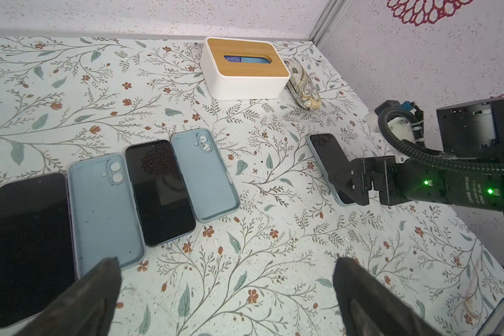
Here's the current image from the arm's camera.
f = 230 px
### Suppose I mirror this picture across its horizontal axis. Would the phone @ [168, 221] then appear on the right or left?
left

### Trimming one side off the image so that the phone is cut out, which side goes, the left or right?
left

